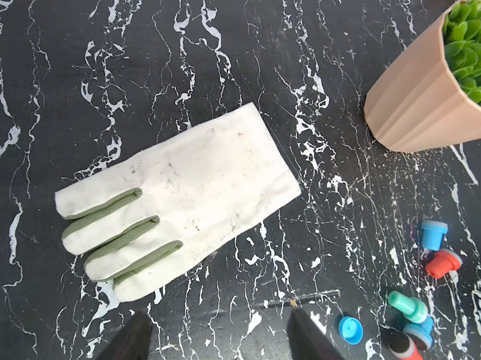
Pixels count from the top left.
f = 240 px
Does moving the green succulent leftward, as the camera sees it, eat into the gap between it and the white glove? yes
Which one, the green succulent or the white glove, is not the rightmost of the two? the white glove
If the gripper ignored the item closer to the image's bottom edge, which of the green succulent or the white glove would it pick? the green succulent
